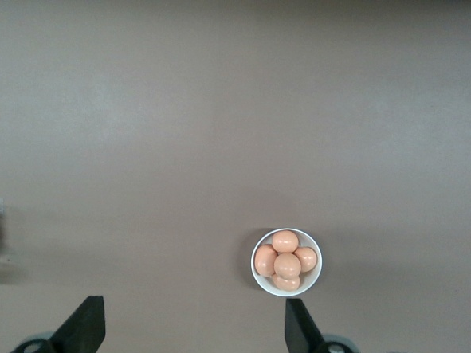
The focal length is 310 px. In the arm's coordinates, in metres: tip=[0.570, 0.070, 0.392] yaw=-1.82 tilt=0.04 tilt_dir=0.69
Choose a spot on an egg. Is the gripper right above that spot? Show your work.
Egg: pixel (266, 254)
Spot straight below the gripper: (217, 206)
Error right in the picture: about 0.082 m
Error up in the picture: about -0.076 m
Picture right, in the arm's axes = (cos(yaw), sin(yaw)) = (cos(-1.82), sin(-1.82)) = (-0.247, -0.969)
Picture up, in the arm's axes = (-sin(yaw), cos(yaw)) = (0.969, -0.247)
Move = error right * picture right + error up * picture up = 0.082 * (-0.247, -0.969) + (-0.076) * (0.969, -0.247) = (-0.094, -0.061) m
Goal = tip + move = (0.570, 0.070) + (-0.094, -0.061) = (0.476, 0.009) m
Distance to move = sqrt((-0.094)^2 + (-0.061)^2) = 0.112 m
Lined up (within 0.02 m)? 0.112 >= 0.02, so no
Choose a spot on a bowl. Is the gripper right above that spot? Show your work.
Bowl: pixel (307, 241)
Spot straight below the gripper: (217, 206)
Error right in the picture: about 0.154 m
Error up in the picture: about -0.058 m
Picture right, in the arm's axes = (cos(yaw), sin(yaw)) = (cos(-1.82), sin(-1.82)) = (-0.247, -0.969)
Picture up, in the arm's axes = (-sin(yaw), cos(yaw)) = (0.969, -0.247)
Move = error right * picture right + error up * picture up = 0.154 * (-0.247, -0.969) + (-0.058) * (0.969, -0.247) = (-0.094, -0.135) m
Goal = tip + move = (0.570, 0.070) + (-0.094, -0.135) = (0.476, -0.065) m
Distance to move = sqrt((-0.094)^2 + (-0.135)^2) = 0.165 m
Lined up (within 0.02 m)? 0.165 >= 0.02, so no
